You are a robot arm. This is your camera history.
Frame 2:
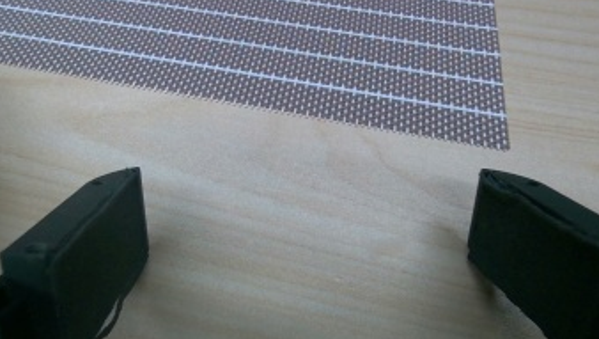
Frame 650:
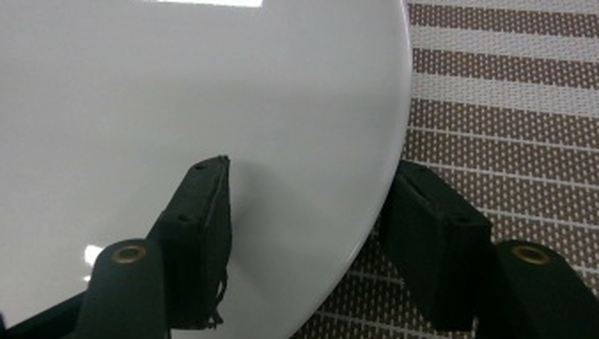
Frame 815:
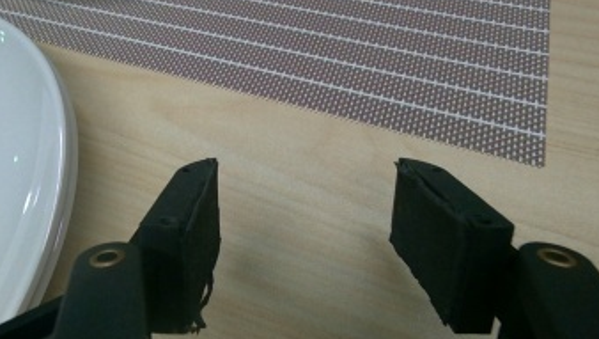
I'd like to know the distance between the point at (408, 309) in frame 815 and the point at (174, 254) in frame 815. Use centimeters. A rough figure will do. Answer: 7 centimetres
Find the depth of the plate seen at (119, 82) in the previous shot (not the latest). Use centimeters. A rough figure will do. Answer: 13 centimetres
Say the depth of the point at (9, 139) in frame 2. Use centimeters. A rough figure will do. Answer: 11 centimetres
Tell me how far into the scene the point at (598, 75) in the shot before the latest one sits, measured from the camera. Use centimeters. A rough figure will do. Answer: 14 centimetres
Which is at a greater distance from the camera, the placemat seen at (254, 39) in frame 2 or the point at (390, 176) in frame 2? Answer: the placemat seen at (254, 39) in frame 2
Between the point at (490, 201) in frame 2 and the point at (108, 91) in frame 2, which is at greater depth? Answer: the point at (108, 91) in frame 2
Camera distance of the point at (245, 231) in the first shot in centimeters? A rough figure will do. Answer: 10 centimetres
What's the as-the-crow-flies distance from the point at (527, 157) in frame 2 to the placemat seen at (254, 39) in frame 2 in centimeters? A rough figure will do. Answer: 9 centimetres
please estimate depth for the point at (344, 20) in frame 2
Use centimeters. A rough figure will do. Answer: 14 centimetres
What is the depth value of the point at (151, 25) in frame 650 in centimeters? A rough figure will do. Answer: 13 centimetres
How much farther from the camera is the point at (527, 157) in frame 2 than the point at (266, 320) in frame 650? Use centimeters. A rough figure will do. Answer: 4 centimetres
